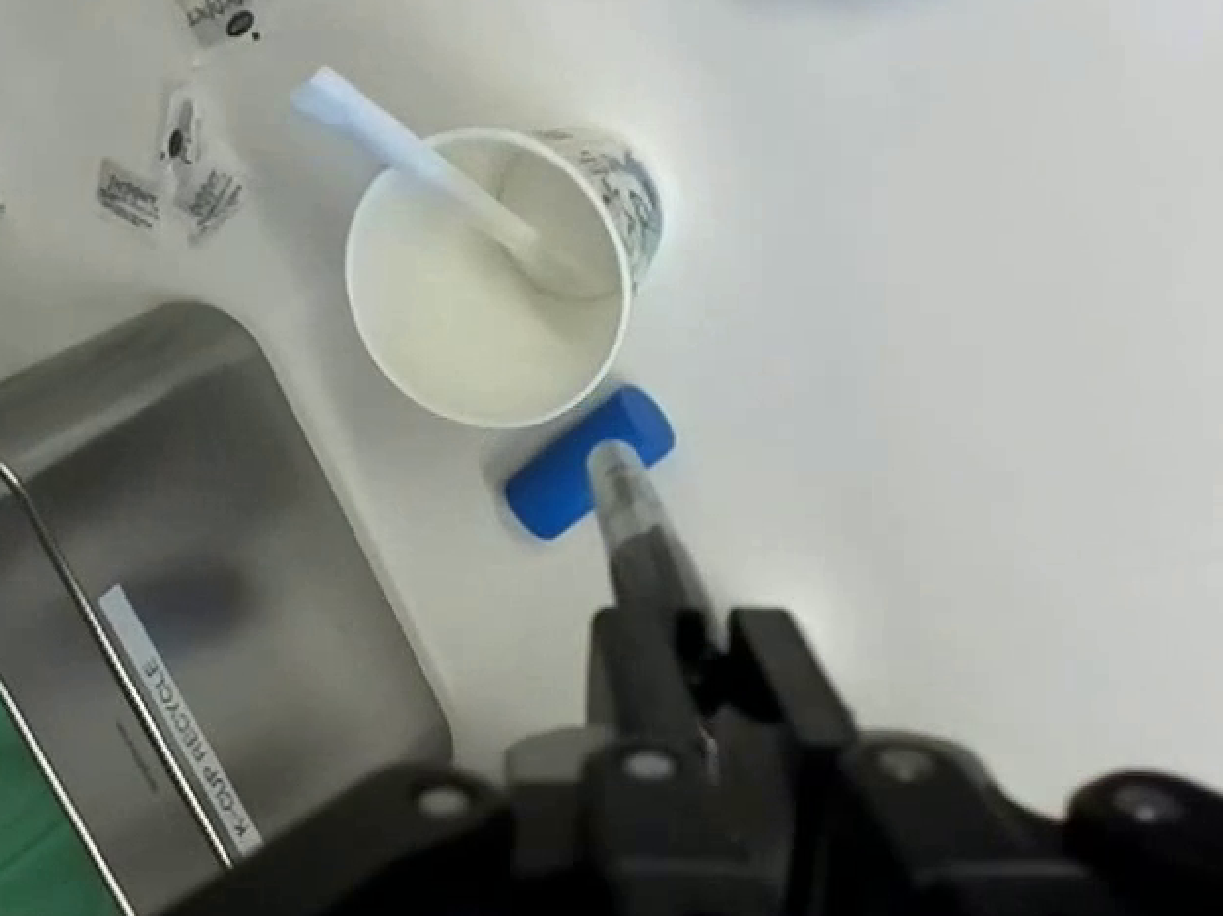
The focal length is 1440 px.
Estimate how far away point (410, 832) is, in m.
0.115
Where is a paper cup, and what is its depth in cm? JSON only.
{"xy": [499, 349], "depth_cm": 48.4}
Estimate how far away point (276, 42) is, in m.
0.538
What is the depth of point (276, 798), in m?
0.510
